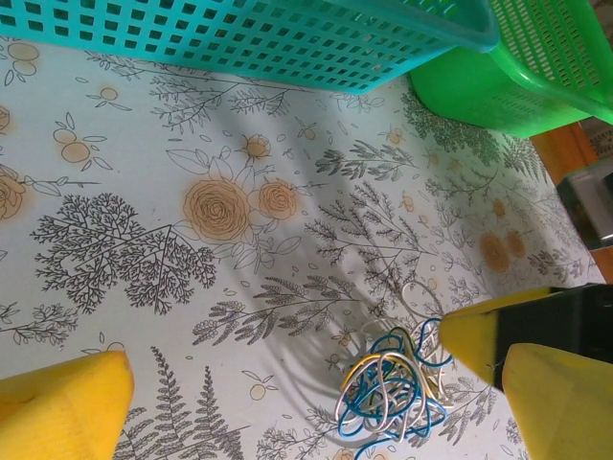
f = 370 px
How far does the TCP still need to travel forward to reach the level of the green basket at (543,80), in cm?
The green basket at (543,80) is 23.7 centimetres ahead.
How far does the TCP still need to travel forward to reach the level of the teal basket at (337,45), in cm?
The teal basket at (337,45) is 18.8 centimetres ahead.
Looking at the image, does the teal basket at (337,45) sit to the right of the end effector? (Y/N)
Y.
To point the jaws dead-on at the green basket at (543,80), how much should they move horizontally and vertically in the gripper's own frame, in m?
It's 0.177 metres to the right and 0.051 metres up.
